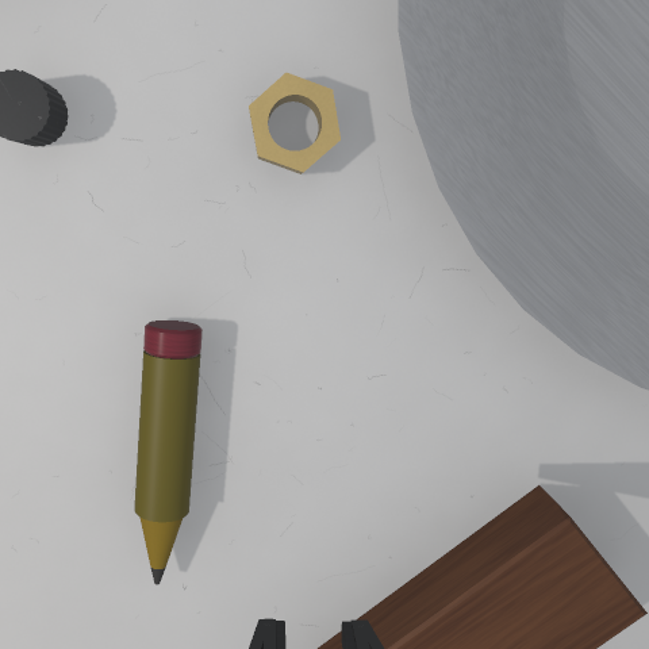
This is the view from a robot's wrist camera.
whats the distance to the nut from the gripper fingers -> 14.5 centimetres.
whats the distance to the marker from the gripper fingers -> 9.0 centimetres.
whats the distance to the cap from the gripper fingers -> 16.0 centimetres.
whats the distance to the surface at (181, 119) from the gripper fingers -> 15.4 centimetres.
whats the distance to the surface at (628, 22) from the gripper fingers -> 19.8 centimetres.
